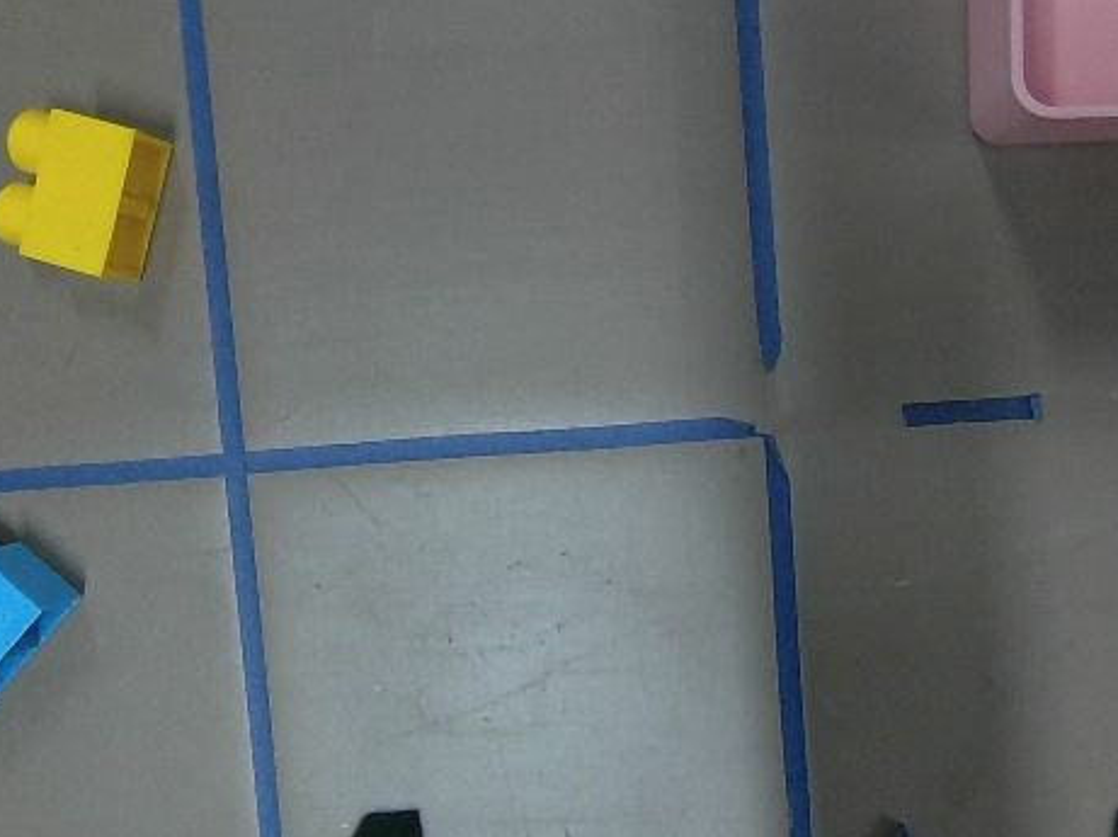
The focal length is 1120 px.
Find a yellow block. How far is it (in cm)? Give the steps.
Pixel: (86, 214)
Edge pixels: (60, 265), (95, 121)
Size in the image = sqrt((95 - 60)^2 + (265 - 121)^2) = 148 px
Real size ≈ 6.1 cm
Distance from the camera = focal length * real size / size in the image = 1120 * 6.1 / 148 = 46.2 cm
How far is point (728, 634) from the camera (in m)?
0.499
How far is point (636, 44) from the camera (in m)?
0.482
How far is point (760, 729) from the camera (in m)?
0.502
